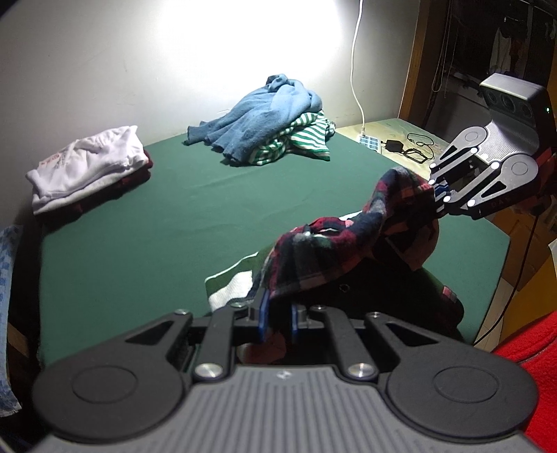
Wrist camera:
Of the spot at pixel (405, 64) and the spot at pixel (214, 363), the one nearer the lens is the spot at pixel (214, 363).
From the lens, the spot at pixel (253, 110) is about fifty-five centimetres away.
The spot at pixel (110, 140) has a depth from the camera of forty-three centimetres.
Of the spot at pixel (462, 151) and the spot at pixel (132, 273), the one nearer the lens is the spot at pixel (462, 151).
The spot at pixel (364, 176) appears at a camera distance of fifty-one centimetres.
A straight line from the spot at pixel (253, 110) to the spot at pixel (110, 140) would be thirty-three centimetres long.
